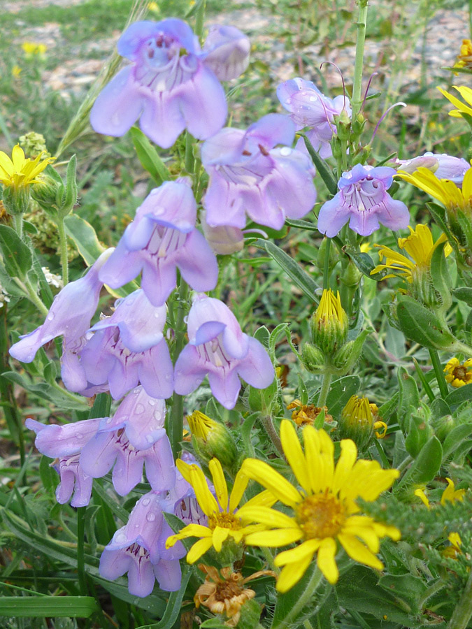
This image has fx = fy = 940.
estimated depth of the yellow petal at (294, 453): 21.7 cm
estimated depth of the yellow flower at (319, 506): 21.5 cm
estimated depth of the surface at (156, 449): 25.7 cm
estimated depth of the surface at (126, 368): 24.4 cm
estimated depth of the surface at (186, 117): 21.9 cm
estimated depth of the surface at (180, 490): 26.5 cm
